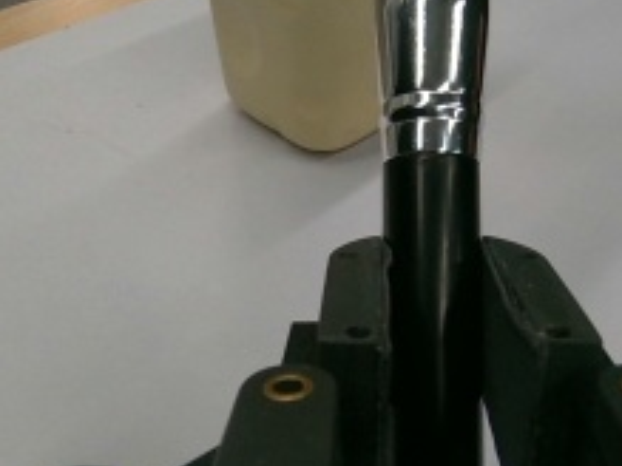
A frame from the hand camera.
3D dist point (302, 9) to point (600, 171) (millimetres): 157
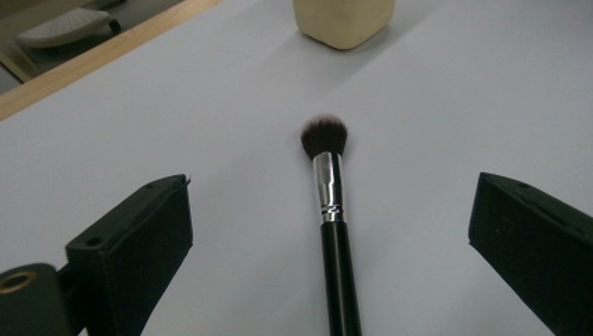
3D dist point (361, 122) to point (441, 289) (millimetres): 133
